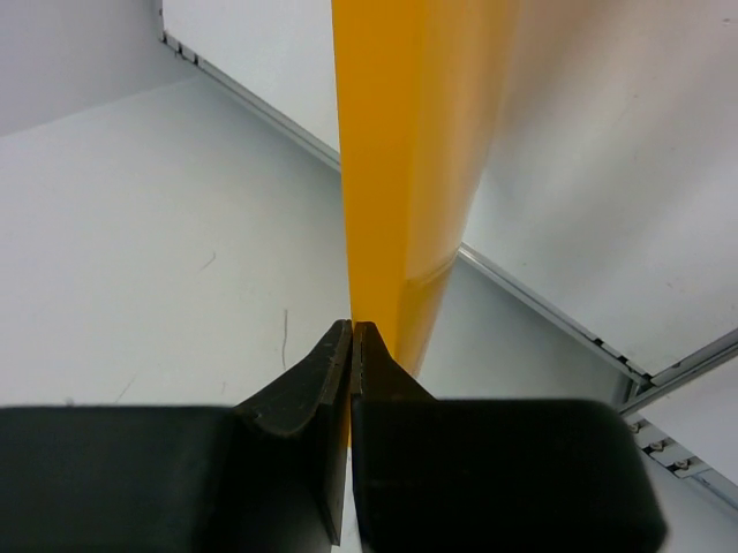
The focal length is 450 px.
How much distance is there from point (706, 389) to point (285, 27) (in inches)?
21.24

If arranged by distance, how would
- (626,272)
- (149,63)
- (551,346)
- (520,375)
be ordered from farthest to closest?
(149,63), (551,346), (520,375), (626,272)

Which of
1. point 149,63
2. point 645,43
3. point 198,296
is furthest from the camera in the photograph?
point 149,63

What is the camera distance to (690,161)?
1.065 ft

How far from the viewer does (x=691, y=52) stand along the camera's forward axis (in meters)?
0.29

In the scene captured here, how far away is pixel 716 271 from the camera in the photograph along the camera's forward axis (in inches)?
13.99

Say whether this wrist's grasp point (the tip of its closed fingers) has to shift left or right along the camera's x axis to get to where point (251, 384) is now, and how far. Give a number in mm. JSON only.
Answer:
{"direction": "left", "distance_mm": 115}

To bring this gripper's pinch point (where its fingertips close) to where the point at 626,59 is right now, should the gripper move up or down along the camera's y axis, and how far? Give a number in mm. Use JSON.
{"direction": "up", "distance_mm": 173}

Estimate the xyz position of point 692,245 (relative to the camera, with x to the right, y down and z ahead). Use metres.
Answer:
(0.255, -0.029, 0.355)

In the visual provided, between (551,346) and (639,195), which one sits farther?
(551,346)

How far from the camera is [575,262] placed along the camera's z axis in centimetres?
42.1

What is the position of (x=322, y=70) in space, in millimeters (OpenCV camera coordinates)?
(-52, -220, 466)

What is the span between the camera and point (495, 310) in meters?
0.58

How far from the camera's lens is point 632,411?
482 mm

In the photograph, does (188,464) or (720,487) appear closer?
(188,464)

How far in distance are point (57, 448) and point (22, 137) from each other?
694mm

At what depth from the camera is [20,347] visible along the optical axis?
41.4cm

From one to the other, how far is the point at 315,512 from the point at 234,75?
576mm

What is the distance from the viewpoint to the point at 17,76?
1.681 feet

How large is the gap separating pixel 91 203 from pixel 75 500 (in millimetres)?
598

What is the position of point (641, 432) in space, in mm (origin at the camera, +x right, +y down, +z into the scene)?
(294, 164, 486)

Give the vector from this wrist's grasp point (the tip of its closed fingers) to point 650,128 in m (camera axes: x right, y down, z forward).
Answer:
(0.210, -0.130, 0.177)

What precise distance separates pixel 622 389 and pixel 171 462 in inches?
23.47

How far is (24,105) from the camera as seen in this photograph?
0.54 metres

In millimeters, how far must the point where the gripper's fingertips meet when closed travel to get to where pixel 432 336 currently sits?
398

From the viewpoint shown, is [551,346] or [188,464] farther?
[551,346]

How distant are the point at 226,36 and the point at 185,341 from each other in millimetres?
349
